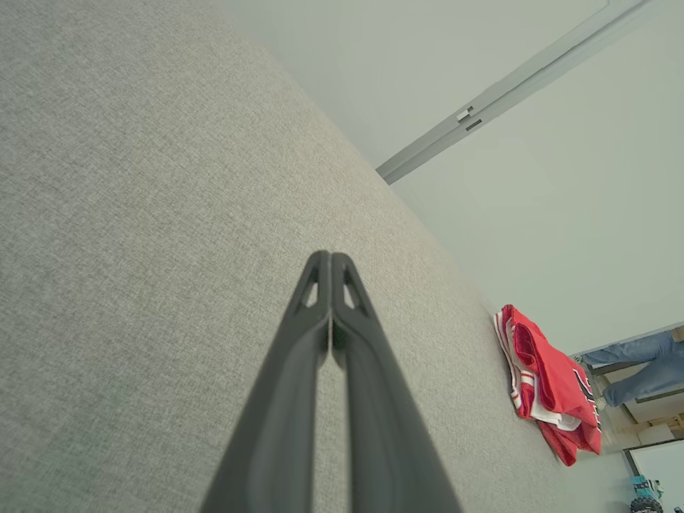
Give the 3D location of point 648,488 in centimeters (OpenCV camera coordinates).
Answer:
(243.1, 184.6, 281.6)

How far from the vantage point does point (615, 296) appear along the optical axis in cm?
102.5

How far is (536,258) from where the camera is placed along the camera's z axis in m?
0.96

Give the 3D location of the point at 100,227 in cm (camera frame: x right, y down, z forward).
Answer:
(-11.2, -1.3, 15.1)

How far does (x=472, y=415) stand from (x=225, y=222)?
0.30 metres

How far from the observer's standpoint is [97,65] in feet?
0.60

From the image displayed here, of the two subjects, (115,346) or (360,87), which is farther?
(360,87)

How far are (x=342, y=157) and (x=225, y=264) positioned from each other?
0.24 m

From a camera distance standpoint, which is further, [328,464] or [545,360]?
[545,360]

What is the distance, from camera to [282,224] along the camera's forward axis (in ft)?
0.81

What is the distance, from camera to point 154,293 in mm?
160

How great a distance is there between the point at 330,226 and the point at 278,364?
0.23 metres

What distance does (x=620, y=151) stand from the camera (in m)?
0.75

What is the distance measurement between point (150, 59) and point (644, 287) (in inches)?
49.53

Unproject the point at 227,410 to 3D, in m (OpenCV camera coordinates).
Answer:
(-0.056, 0.076, 0.169)

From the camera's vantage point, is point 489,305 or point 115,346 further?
point 489,305

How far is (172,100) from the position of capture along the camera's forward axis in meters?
0.22

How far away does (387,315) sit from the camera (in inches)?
11.87

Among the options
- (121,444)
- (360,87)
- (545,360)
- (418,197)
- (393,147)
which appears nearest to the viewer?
(121,444)

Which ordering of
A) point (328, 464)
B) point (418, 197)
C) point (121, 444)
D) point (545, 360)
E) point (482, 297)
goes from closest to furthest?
point (121, 444) → point (328, 464) → point (545, 360) → point (482, 297) → point (418, 197)

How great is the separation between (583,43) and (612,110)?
0.528 ft

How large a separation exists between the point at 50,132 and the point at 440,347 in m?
0.35

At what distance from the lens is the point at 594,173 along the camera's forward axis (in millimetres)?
790
